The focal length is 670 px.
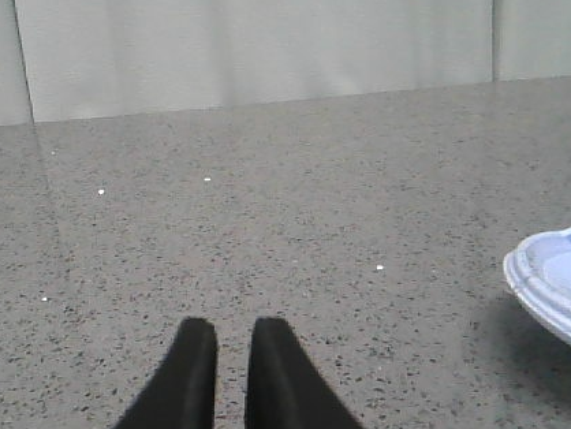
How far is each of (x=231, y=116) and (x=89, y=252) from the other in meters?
0.26

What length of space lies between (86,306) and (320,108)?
13.51 inches

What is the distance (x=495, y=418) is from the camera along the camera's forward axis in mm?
243

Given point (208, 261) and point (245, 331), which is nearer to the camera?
point (245, 331)

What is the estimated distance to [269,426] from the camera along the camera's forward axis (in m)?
0.09

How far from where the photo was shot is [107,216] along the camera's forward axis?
0.42 metres

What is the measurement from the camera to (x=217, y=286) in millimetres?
331

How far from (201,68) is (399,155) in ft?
0.77

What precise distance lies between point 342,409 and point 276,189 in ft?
1.17

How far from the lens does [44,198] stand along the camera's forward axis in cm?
44.6

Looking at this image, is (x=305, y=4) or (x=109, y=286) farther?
(x=305, y=4)

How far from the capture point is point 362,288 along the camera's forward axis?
0.32m

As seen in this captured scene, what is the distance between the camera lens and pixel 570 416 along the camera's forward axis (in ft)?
0.80

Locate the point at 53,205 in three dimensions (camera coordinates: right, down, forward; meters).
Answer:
(-0.153, -0.006, 0.436)

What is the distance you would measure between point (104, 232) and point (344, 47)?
33.9cm

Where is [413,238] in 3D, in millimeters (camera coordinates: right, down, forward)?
(68, 12, 368)

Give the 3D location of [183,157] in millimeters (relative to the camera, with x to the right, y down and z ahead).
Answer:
(-78, -43, 508)

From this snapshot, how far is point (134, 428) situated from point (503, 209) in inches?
13.73

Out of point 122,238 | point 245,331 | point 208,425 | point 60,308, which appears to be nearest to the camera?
point 208,425

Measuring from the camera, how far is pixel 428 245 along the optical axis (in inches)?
14.21

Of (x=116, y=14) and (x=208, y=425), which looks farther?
(x=116, y=14)

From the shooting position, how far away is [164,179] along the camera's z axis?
18.35 inches

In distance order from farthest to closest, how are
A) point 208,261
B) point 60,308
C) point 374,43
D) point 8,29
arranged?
1. point 374,43
2. point 8,29
3. point 208,261
4. point 60,308
